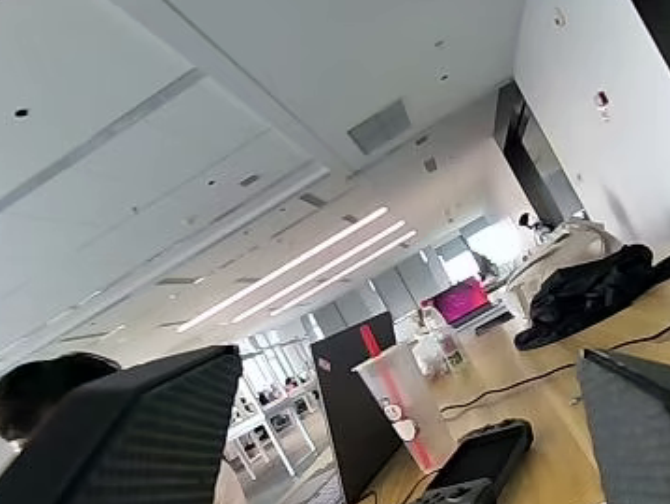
> How far does the camera sit from pixel (504, 437) in centimeters?
~56.9cm
> Pixel (646, 314) to pixel (176, 437), how far in centimeters?
~95.6cm
> How far does pixel (357, 490) lie from the point of view of this shot in centimeters?
~72.5cm
> is the camera less than 40cm away from pixel (646, 314)
no
> how far away is pixel (161, 424) from the camera in this shot
Answer in centimeters.
~7.6cm
